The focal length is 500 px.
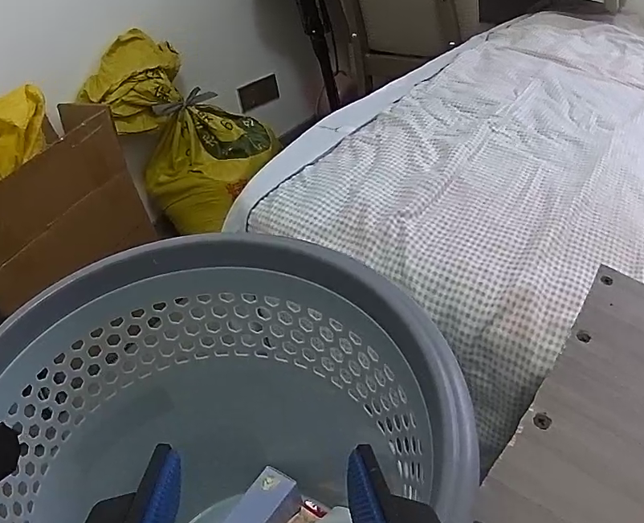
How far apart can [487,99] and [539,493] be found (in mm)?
616

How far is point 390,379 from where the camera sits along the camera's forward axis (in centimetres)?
23.8

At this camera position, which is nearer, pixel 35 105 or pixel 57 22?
pixel 35 105

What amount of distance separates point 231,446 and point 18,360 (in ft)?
0.628

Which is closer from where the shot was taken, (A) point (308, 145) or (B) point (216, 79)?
(A) point (308, 145)

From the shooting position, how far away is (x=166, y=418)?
1.109 ft

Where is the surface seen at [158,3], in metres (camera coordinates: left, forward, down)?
(0.419, 1.188, -0.736)

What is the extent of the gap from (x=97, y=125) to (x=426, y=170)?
2.174 feet

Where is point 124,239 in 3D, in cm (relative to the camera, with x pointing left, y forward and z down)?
(42.9, 102.5, -5.7)

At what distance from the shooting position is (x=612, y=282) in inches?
9.83

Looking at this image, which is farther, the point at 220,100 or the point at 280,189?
the point at 220,100

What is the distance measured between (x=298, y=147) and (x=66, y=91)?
0.788m

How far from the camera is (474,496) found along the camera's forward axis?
153 millimetres

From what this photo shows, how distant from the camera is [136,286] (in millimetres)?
283

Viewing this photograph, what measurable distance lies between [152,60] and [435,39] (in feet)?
2.300

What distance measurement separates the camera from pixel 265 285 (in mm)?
283

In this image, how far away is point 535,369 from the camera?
347 mm

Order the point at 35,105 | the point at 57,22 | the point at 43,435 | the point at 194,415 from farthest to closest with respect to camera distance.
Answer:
1. the point at 57,22
2. the point at 35,105
3. the point at 194,415
4. the point at 43,435

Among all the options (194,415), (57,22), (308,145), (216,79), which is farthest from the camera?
(216,79)

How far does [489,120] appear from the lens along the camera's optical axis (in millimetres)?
607

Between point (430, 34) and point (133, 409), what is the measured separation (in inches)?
44.45

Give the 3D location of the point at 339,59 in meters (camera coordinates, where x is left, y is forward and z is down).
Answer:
(-0.066, 1.440, -0.628)

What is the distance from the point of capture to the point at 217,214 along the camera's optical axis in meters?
1.244
